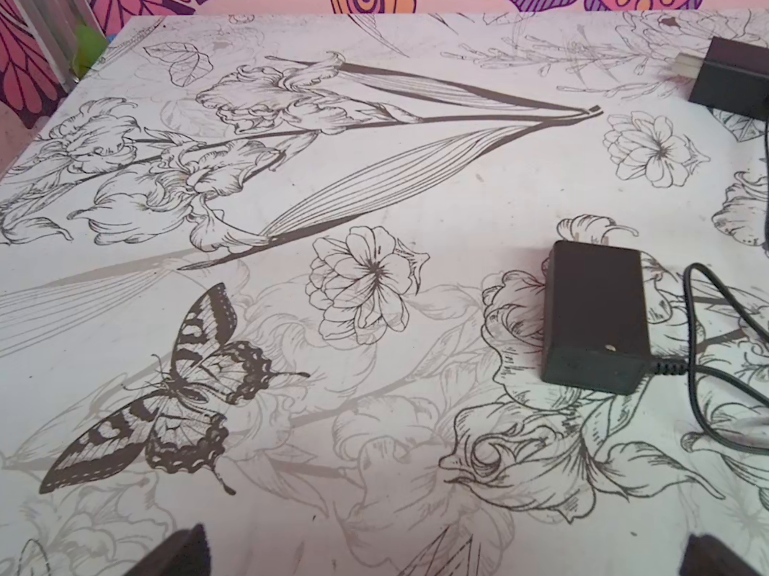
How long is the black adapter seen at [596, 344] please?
0.054 m.
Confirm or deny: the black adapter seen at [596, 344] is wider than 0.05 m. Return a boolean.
False
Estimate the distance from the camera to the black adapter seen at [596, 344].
0.168 m.
